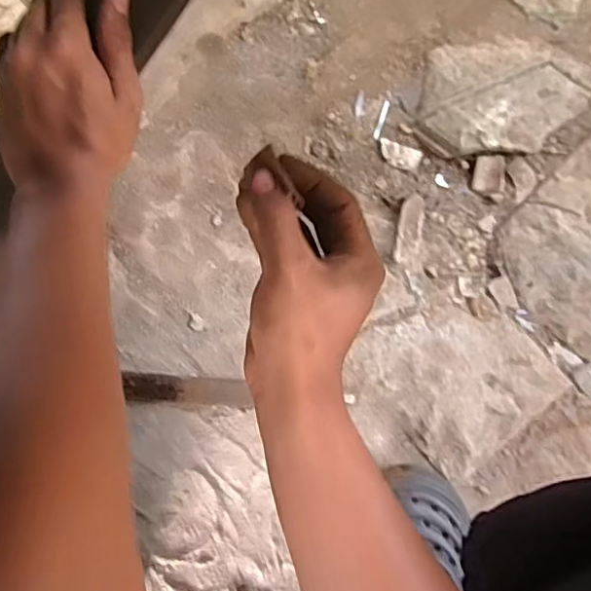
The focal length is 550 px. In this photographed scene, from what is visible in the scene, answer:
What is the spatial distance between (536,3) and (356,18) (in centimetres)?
21.1

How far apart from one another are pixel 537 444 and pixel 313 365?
0.439 metres

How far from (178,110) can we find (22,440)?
549 mm

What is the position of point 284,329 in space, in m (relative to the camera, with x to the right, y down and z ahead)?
(-0.009, 0.019, 0.300)

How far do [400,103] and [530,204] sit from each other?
18.9 centimetres

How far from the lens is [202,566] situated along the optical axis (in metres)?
0.578

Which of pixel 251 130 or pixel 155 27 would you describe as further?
pixel 251 130

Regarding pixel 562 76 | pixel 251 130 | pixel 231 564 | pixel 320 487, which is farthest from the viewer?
pixel 562 76

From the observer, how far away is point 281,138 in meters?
0.665

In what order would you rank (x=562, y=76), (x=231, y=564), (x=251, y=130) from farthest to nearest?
(x=562, y=76) > (x=251, y=130) > (x=231, y=564)

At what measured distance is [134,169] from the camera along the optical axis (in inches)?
24.07

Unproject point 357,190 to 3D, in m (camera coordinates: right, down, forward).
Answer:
(0.065, -0.126, 0.688)

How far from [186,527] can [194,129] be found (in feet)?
1.496

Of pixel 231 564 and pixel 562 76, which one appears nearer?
pixel 231 564

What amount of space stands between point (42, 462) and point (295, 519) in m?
0.183

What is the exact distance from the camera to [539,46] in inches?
28.74

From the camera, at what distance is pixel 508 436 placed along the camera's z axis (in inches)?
25.45

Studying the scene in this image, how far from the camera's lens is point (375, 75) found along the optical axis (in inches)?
27.73

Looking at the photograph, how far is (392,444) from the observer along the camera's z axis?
2.073 feet

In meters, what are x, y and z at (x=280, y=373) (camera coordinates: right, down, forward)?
(-0.011, 0.043, 0.302)

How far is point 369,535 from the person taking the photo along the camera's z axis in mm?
309

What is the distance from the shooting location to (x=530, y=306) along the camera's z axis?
2.237ft

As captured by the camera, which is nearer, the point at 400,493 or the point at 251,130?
the point at 400,493
